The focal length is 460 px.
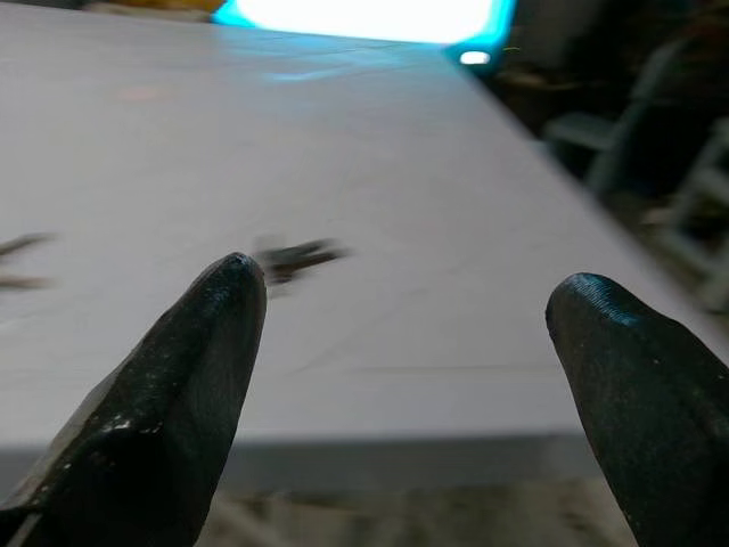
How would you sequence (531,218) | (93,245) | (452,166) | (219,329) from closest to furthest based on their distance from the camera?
(219,329)
(93,245)
(531,218)
(452,166)

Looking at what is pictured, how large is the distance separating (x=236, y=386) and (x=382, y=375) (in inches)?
5.31

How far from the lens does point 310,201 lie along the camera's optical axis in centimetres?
32.9

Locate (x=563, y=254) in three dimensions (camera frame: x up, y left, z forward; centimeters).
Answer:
(0.9, -13.2, 30.6)

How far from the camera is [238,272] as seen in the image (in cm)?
9.1

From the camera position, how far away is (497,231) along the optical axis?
32.2cm

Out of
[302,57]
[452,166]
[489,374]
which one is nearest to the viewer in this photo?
[489,374]

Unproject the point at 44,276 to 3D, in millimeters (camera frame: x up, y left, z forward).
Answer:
(-5, 168, 241)

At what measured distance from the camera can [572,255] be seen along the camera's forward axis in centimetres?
30.6

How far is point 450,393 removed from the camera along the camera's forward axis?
0.670 feet

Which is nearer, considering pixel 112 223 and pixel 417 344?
pixel 417 344

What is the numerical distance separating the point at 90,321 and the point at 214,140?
0.744 feet

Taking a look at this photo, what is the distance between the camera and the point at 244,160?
0.37m

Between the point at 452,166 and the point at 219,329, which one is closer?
the point at 219,329

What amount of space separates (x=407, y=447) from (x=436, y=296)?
8.7 centimetres

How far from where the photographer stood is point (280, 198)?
328 mm

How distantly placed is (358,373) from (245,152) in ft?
0.81

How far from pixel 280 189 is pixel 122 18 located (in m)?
0.80

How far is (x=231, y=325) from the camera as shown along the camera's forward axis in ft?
0.27

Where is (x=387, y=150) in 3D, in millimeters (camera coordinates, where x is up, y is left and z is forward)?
(105, -21, 418)

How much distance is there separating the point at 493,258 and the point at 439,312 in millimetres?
71

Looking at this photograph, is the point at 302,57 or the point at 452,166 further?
the point at 302,57

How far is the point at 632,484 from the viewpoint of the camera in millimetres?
73
